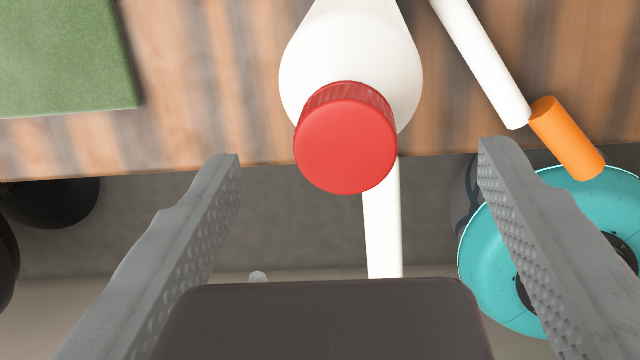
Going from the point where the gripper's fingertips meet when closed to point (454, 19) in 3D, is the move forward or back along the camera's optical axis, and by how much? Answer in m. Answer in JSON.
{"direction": "forward", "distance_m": 0.141}

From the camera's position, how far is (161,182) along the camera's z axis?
1.267 m

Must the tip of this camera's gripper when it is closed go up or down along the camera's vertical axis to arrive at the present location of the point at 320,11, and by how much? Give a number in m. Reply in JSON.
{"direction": "up", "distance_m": 0.062}

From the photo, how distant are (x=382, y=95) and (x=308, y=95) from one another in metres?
0.029

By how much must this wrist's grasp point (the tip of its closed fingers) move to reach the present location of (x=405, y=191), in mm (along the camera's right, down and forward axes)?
(202, 33, 1057)

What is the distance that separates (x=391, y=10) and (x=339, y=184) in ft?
0.342

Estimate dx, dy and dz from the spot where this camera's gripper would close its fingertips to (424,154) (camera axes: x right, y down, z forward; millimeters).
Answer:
(68, -15, 208)

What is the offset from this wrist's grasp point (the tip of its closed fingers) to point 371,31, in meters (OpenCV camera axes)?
(0.006, -0.048, 0.005)

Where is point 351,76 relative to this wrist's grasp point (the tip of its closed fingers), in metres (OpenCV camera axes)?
(-0.002, -0.029, -0.010)

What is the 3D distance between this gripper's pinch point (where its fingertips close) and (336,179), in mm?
28

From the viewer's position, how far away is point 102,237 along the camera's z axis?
1.365 m

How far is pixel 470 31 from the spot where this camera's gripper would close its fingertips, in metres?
0.189

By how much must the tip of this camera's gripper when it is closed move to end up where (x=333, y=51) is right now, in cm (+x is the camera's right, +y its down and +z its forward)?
(-0.8, -4.0, -0.1)

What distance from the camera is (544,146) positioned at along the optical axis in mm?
365

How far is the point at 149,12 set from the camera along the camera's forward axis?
341 mm

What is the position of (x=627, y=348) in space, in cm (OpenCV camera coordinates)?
(4.9, 2.7, 7.7)

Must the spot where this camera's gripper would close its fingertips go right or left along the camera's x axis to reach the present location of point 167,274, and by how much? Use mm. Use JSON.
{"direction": "left", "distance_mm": 47}

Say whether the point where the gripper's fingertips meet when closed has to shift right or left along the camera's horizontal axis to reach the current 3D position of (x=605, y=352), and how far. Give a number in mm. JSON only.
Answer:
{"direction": "right", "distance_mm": 33}

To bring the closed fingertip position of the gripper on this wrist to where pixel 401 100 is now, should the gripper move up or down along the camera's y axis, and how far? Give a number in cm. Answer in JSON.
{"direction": "up", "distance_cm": 2.4}
